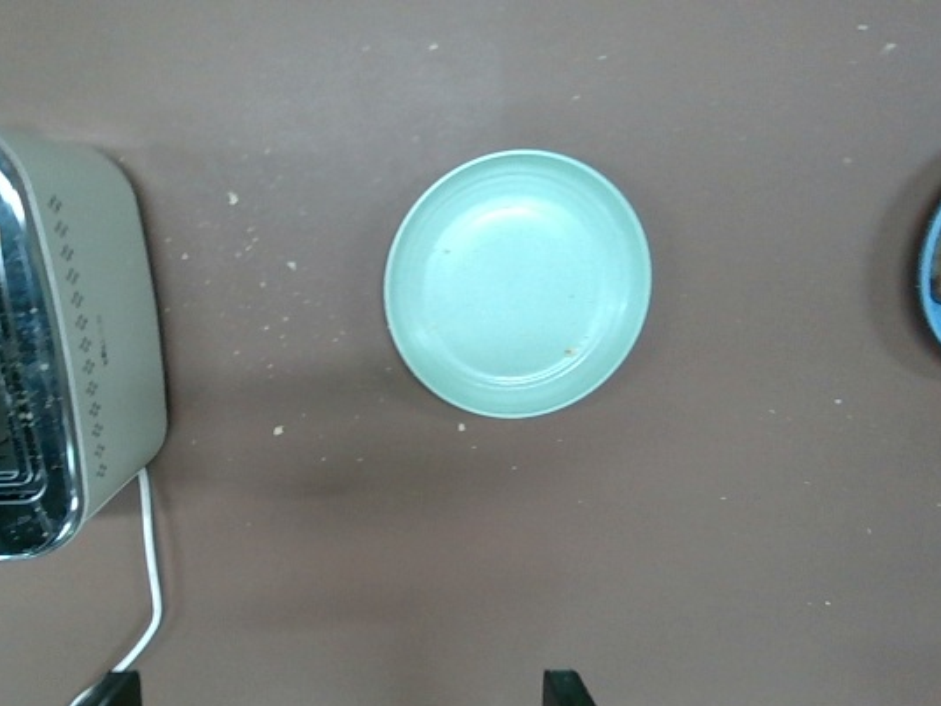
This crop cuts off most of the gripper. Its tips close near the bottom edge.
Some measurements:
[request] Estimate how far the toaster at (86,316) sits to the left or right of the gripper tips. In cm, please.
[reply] Left: 16.8 cm.
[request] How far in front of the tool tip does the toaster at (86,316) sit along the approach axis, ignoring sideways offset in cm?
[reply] About 24.5 cm.
